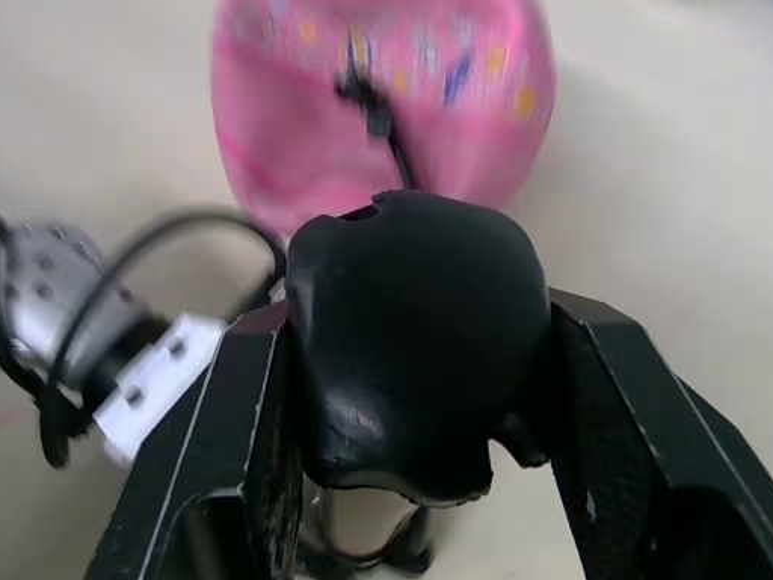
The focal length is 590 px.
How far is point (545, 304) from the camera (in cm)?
8.2
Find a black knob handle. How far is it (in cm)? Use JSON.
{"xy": [411, 352], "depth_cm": 7.4}
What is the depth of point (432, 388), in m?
0.072
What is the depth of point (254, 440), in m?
0.061
